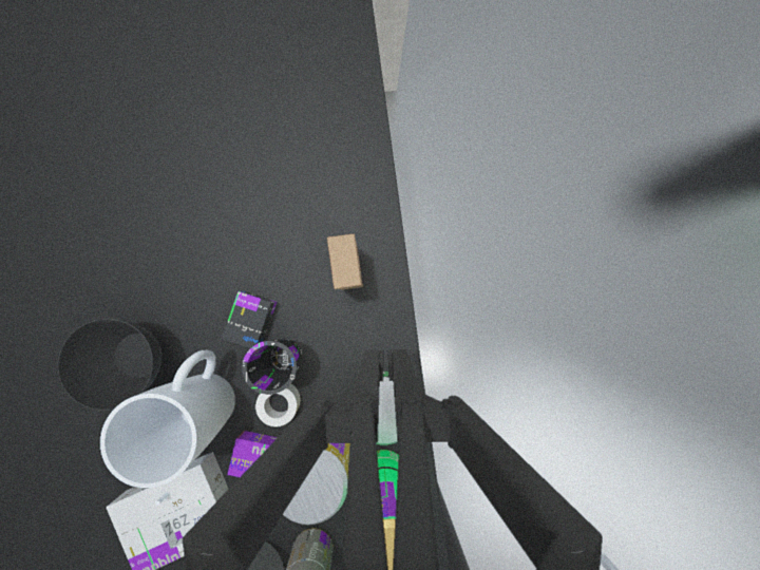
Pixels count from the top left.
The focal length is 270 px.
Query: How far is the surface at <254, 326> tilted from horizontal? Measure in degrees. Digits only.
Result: 1
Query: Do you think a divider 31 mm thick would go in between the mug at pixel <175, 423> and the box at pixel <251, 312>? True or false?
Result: False.
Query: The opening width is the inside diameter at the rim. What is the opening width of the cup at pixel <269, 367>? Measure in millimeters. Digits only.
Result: 51
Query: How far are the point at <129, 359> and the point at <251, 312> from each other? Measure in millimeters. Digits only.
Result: 179
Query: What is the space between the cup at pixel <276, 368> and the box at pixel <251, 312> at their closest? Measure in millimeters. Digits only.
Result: 13
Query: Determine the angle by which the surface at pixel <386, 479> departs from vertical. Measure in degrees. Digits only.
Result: 0
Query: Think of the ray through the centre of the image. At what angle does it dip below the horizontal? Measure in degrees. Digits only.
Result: 87
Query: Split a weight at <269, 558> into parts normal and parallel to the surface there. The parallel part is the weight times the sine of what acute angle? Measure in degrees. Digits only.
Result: 90
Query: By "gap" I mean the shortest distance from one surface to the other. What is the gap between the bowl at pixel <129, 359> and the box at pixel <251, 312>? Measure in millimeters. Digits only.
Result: 70
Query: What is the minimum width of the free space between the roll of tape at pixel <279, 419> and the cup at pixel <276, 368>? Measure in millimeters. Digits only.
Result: 14
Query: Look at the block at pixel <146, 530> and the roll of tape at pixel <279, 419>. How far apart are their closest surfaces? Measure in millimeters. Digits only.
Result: 86
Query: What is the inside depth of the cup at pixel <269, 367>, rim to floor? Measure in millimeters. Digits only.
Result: 66
